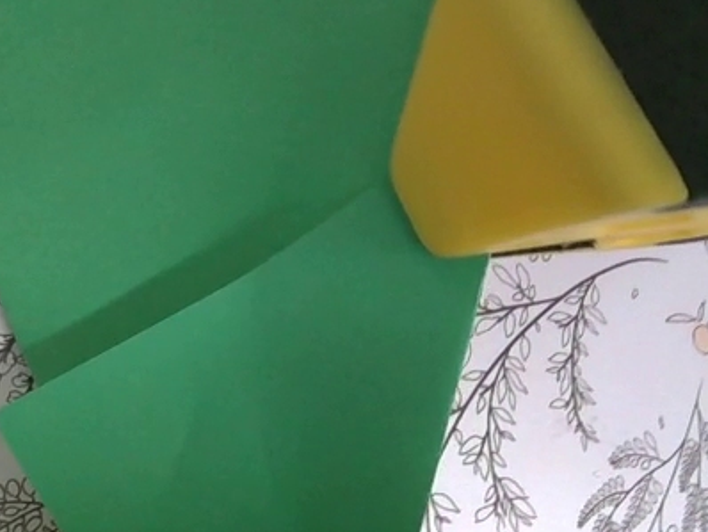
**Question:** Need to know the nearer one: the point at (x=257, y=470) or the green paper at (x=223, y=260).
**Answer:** The point at (x=257, y=470)

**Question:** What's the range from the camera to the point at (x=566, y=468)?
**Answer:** 0.156 m

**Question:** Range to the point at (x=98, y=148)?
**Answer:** 0.131 m

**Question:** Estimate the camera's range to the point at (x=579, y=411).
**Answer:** 0.164 m

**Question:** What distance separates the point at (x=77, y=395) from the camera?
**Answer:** 0.108 m

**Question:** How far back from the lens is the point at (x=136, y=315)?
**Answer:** 0.123 m

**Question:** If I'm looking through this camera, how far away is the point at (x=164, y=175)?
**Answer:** 0.134 m

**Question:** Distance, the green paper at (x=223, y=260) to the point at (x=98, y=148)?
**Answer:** 0.031 m

